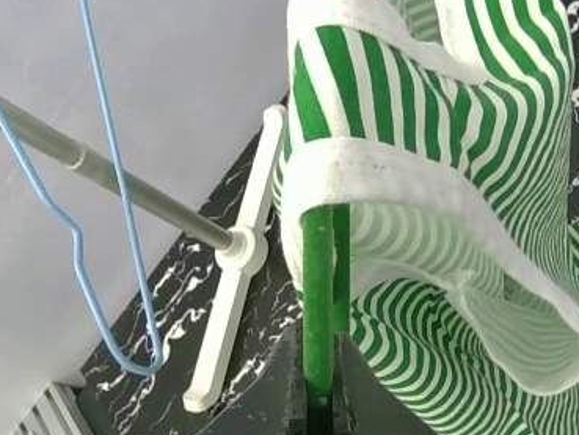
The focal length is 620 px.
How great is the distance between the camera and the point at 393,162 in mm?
120

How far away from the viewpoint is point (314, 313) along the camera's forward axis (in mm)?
108

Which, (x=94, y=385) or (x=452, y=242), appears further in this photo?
(x=94, y=385)

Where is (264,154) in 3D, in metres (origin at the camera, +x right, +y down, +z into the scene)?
(-0.029, -0.075, 0.757)

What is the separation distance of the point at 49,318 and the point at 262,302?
0.962 feet

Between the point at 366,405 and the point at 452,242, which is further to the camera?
the point at 452,242

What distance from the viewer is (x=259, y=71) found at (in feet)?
2.612

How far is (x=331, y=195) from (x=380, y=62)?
3.2 cm

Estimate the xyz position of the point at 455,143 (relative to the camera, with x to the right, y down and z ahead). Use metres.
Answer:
(0.039, -0.017, 0.142)

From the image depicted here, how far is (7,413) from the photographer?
825 mm

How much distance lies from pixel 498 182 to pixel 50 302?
72.4cm

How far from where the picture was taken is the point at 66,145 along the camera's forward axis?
0.524 m

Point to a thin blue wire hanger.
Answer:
(57, 208)

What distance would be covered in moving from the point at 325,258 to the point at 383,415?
0.031 meters

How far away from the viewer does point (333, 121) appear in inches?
4.53

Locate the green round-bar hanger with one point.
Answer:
(319,286)

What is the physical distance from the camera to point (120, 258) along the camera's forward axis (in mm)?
804

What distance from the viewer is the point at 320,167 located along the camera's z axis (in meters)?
0.113

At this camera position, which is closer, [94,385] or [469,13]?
[469,13]
